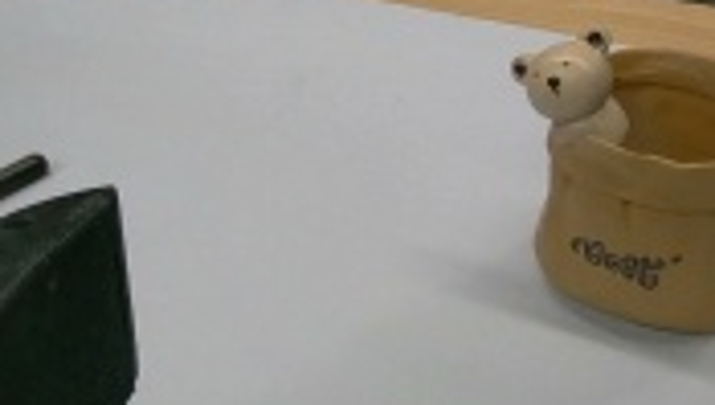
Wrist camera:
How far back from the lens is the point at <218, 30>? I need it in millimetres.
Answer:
553 mm, roughly.
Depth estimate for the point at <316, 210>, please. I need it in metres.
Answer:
Looks like 0.396 m.
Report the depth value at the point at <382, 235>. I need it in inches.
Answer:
14.8 in from the camera.
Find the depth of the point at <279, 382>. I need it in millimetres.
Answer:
About 323 mm from the camera.
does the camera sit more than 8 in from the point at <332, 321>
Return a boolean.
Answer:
true
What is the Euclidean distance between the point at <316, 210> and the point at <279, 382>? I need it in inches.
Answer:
Straight line: 3.8 in.
